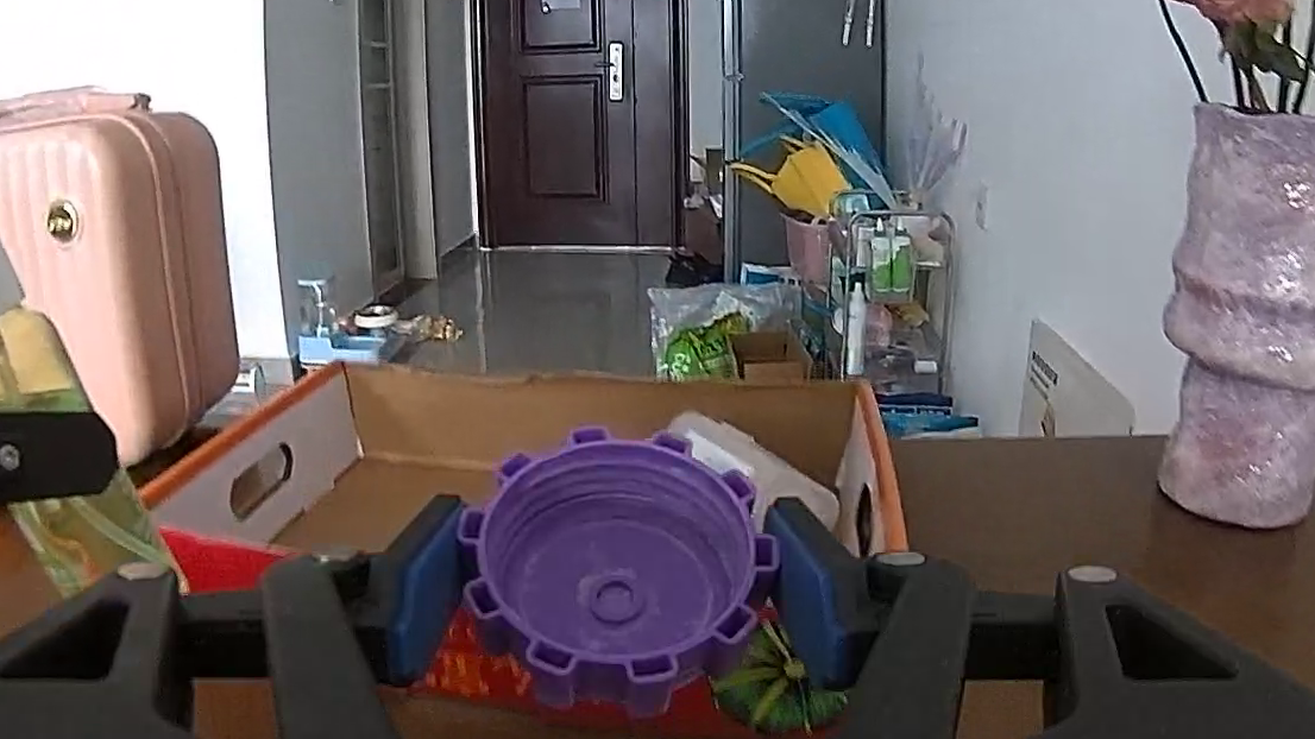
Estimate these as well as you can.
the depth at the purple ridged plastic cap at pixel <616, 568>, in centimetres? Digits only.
13.5
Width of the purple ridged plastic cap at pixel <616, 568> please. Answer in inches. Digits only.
1.7
